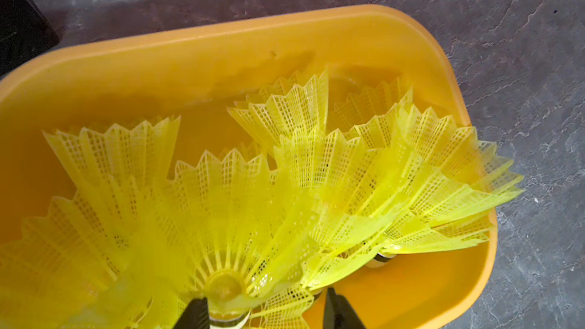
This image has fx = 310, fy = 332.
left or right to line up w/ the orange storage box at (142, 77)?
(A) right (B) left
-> B
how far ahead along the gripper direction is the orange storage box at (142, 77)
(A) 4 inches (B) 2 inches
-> A
